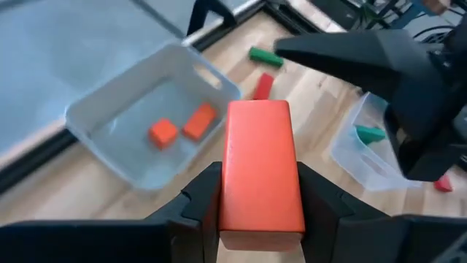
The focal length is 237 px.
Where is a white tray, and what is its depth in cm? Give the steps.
Pixel: (109, 116)
Opposite edges: (105, 163), (198, 54)
Apparent size = √((198 − 105)² + (163 − 54)²) = 143 px
Actual size ≈ 19.9 cm
Depth = focal length × actual size / apparent size = 237 × 19.9 / 143 = 33.0 cm
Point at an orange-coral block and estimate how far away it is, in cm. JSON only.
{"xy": [259, 164], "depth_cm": 9.5}
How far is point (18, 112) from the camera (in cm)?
111.1
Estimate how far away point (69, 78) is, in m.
1.27
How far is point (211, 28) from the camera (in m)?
0.49
